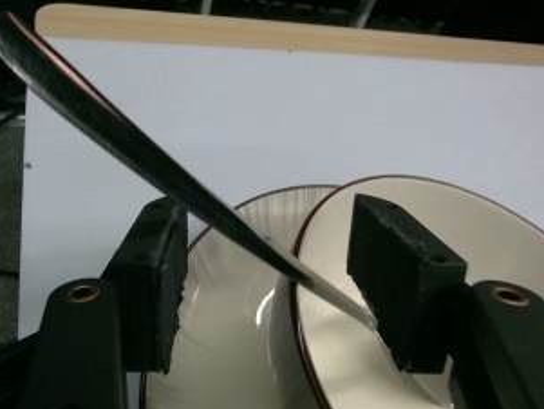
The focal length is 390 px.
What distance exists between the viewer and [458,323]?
0.245 feet

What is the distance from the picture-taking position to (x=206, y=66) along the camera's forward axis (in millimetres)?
291

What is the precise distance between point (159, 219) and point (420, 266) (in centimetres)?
5.3

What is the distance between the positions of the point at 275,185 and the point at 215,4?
1826 millimetres

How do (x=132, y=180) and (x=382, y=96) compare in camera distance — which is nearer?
(x=132, y=180)

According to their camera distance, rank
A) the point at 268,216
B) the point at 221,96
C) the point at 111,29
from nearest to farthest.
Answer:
the point at 268,216 → the point at 221,96 → the point at 111,29

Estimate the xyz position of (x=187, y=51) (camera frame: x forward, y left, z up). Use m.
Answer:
(0.295, 0.066, 0.117)

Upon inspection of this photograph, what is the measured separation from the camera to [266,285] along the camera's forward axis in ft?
0.561

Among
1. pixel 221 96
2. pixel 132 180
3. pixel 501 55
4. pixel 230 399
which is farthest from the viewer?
pixel 501 55

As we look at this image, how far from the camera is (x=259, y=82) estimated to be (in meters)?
0.298

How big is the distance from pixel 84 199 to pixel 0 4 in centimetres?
114.7

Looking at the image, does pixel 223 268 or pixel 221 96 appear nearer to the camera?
pixel 223 268

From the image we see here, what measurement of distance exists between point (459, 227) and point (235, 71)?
0.679ft

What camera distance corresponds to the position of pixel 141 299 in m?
0.070

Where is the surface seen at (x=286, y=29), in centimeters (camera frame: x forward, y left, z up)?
(40.8, -1.4, 18.1)

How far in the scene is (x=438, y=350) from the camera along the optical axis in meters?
0.078

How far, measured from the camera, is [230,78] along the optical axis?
290 mm

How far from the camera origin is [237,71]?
29.8 centimetres

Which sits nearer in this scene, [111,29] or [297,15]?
[111,29]

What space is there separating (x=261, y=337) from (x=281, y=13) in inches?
79.26

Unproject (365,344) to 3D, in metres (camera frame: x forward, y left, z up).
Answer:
(0.155, -0.036, -0.054)

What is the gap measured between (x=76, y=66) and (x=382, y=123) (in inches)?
8.92

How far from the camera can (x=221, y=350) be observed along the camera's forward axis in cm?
14.9
